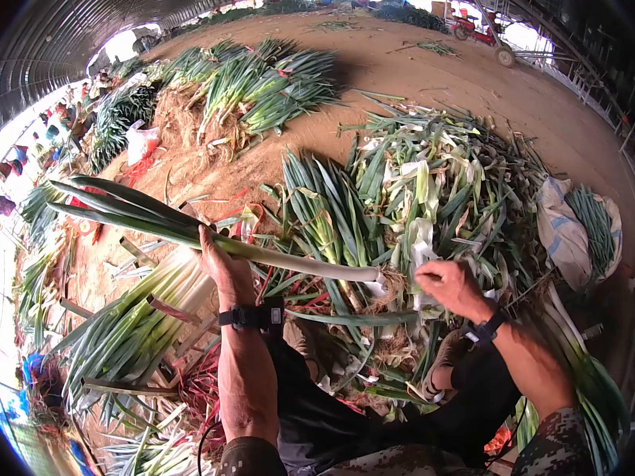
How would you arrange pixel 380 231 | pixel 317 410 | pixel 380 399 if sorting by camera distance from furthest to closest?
pixel 380 231 > pixel 380 399 > pixel 317 410

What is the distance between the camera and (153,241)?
111.3cm

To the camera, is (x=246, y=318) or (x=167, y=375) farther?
(x=167, y=375)

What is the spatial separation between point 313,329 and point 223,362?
1.805 ft

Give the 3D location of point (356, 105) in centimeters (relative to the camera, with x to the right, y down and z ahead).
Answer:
(28.0, -96.1, 156.2)

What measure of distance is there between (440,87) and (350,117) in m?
1.174

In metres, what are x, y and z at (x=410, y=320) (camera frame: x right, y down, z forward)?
(0.317, 0.284, 0.762)

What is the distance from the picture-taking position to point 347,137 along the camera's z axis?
1354mm

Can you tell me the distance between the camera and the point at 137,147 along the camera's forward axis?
4.801 feet

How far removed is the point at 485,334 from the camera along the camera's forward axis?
288 millimetres

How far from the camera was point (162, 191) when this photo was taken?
1.320 m

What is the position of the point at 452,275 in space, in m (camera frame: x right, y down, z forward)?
(0.209, 0.059, 0.331)

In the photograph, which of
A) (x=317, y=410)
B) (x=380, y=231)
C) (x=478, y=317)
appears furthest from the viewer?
(x=380, y=231)

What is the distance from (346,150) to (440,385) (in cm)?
119.9

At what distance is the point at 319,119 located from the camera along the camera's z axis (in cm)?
146.8

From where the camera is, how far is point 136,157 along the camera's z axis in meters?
1.466

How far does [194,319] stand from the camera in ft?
2.213

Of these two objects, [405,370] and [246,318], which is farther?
[405,370]

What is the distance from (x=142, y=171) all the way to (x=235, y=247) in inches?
66.07

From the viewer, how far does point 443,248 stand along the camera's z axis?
0.779m

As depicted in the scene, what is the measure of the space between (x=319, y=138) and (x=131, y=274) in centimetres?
133.8

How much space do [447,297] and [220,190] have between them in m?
1.210
